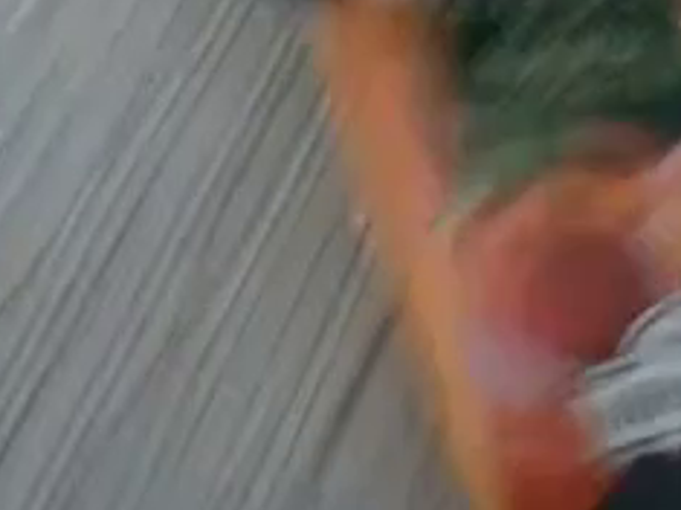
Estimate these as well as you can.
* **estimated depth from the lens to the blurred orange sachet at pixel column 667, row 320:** 10.9 centimetres
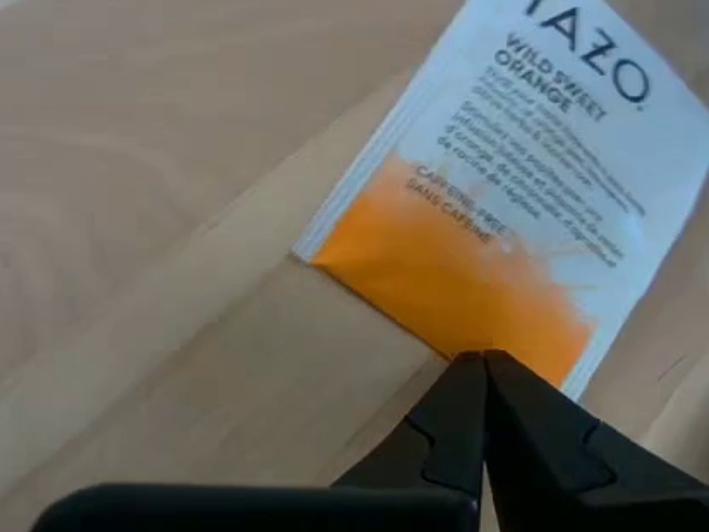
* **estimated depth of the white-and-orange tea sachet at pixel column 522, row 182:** 11.2 centimetres
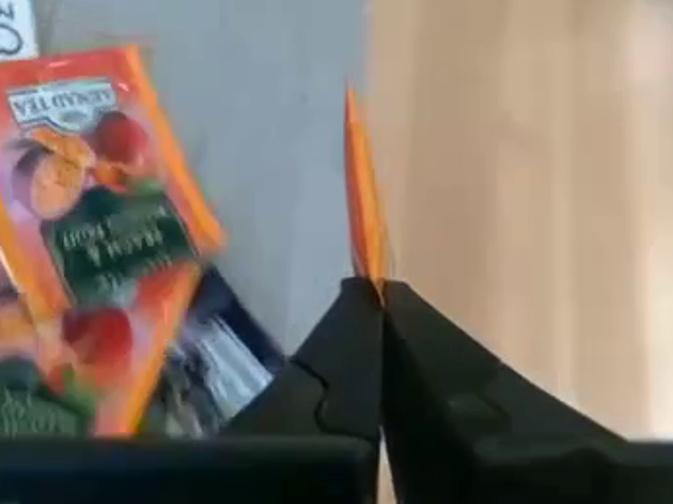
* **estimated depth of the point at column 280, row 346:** 21.1 centimetres
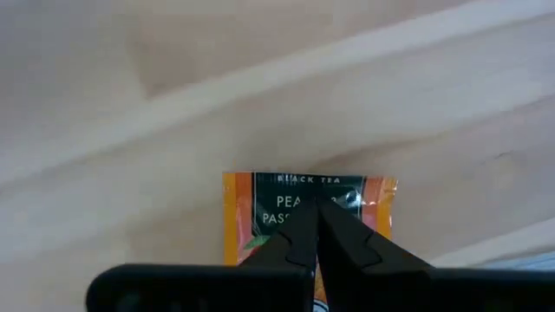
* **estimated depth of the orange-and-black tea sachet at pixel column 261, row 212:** 10.4 centimetres
